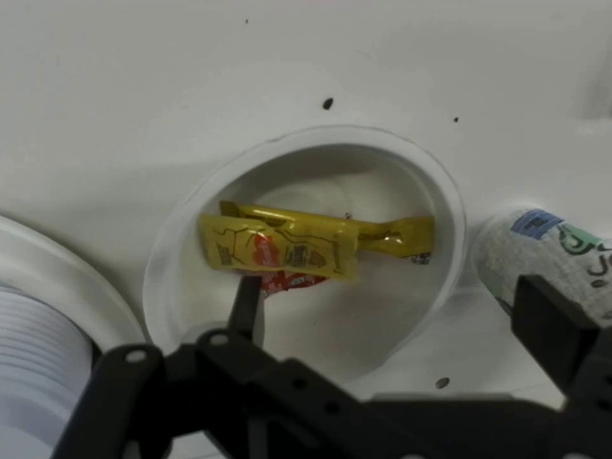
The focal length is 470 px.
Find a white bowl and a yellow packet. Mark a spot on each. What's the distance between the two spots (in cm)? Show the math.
White bowl: at (333, 171), depth ≈ 24.6 cm
Yellow packet: at (296, 246), depth ≈ 23.7 cm
Offset in the image plane ≈ 4.4 cm
Depth offset = 24.6 - 23.7 = 0.9 cm
Total distance = √(offset in the image plane² + depth offset²) = √(4.4² + 0.9²) = 4.5 cm
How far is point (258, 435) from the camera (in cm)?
9.7
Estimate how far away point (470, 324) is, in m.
0.36
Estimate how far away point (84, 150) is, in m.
0.21
